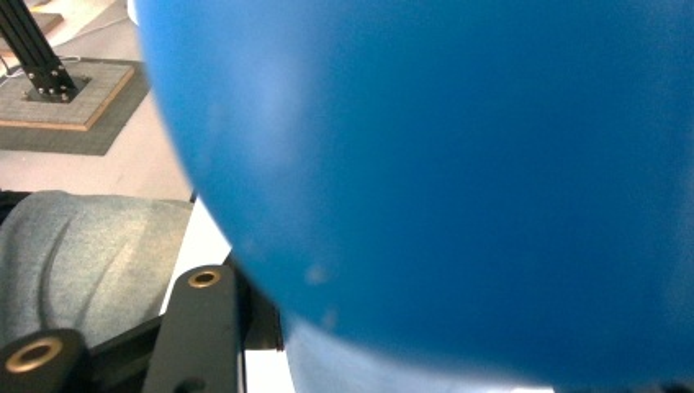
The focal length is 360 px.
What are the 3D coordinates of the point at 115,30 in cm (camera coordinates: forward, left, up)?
(189.4, 124.0, 88.8)

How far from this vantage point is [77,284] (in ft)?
1.019

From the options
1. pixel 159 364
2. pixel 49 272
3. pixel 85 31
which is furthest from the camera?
pixel 85 31

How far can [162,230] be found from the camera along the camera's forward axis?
0.353 meters

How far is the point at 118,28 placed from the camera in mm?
1906

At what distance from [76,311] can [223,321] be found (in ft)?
1.084

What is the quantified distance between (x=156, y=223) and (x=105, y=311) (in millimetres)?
90

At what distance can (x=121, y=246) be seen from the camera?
332 millimetres

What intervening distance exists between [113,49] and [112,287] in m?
1.907

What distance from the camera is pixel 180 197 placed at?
1.131 metres

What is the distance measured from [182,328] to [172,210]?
13.79 inches

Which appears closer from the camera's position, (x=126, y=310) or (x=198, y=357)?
(x=198, y=357)

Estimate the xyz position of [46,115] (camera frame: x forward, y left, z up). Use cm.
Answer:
(133.5, 113.4, 30.4)

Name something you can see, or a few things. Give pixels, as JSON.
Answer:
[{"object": "bottle", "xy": [442, 179]}]

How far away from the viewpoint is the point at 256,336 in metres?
0.083

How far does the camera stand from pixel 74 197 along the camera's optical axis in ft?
1.172

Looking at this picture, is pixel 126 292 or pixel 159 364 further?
pixel 126 292

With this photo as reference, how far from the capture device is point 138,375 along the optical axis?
6.4 centimetres
